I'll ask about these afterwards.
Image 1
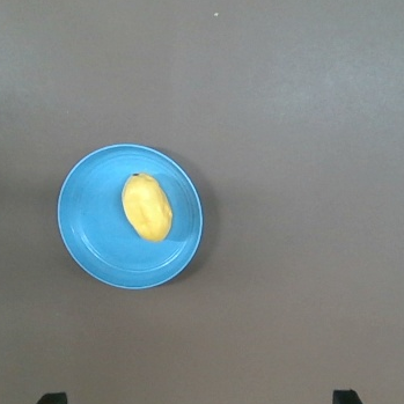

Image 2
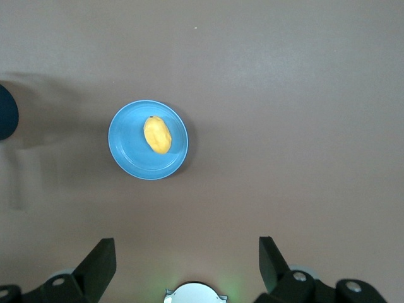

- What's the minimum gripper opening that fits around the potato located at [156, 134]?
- 0.053 metres.
